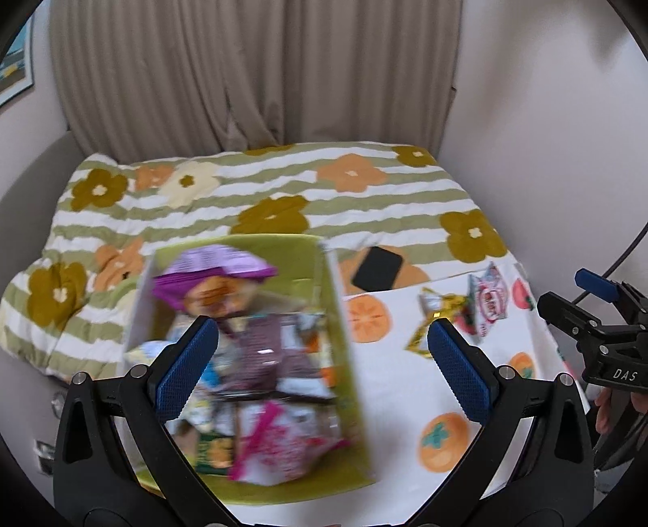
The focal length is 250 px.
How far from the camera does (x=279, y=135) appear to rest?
3.806 feet

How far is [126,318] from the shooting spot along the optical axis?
1.756ft

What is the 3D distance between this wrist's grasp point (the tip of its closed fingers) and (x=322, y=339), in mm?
189

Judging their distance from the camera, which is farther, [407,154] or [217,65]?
[407,154]

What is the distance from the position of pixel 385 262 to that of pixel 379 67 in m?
0.99

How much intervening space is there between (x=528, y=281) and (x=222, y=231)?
46.73 inches

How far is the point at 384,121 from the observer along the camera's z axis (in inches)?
49.14

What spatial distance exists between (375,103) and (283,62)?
525 mm

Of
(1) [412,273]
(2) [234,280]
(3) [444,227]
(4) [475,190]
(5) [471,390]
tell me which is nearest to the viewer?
(5) [471,390]

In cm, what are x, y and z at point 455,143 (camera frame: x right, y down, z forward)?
(74.3, -60.2, 118.0)

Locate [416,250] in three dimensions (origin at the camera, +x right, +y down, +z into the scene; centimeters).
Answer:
(30.5, 0.0, 78.5)

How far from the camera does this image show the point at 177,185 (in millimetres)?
903

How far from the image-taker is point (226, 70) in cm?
83.6

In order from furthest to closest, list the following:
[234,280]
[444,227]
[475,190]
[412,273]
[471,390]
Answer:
[475,190]
[444,227]
[412,273]
[234,280]
[471,390]

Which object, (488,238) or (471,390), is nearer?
(471,390)

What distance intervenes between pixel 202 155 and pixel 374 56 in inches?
40.93

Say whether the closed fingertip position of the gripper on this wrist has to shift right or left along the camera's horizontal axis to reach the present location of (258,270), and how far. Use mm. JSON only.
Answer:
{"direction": "left", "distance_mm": 71}

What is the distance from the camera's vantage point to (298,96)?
1.07m

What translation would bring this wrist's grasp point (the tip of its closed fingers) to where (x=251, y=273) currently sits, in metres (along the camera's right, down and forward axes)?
(-0.079, -0.010, 0.134)

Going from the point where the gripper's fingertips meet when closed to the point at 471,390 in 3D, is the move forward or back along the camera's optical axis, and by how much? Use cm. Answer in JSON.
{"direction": "back", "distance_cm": 6.4}

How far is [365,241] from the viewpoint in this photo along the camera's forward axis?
0.80m

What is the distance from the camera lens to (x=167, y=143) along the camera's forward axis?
1090 mm

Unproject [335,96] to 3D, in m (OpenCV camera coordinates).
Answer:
(0.061, -0.768, 1.079)

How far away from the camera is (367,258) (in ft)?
2.49

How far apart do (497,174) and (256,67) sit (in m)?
1.21

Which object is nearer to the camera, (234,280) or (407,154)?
(234,280)

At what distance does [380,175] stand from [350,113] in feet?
1.39
